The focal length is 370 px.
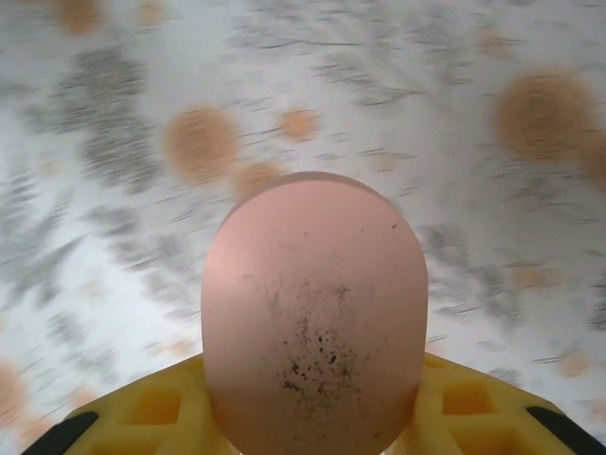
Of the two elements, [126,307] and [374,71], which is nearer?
[374,71]

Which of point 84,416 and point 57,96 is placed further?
point 57,96

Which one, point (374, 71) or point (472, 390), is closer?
point (472, 390)

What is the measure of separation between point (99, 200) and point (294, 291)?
0.187 m

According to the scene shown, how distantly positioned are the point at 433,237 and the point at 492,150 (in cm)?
5.1

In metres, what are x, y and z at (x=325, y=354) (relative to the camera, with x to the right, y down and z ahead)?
(0.003, 0.022, 0.065)

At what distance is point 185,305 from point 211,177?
72 millimetres

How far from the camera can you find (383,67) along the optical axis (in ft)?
0.610

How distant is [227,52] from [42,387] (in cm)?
22.1

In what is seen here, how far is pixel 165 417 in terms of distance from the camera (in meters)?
0.066

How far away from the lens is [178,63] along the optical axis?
0.655 ft

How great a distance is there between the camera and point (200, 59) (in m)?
0.198

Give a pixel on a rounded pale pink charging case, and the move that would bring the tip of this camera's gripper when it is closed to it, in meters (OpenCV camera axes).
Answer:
(314,313), offset (0.000, -0.021, -0.030)

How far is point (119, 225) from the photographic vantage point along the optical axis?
0.207 metres

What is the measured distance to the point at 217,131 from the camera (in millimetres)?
198

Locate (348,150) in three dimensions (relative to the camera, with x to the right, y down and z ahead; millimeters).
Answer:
(22, -39, 189)

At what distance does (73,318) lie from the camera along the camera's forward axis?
212 mm

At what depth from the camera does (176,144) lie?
7.92 inches
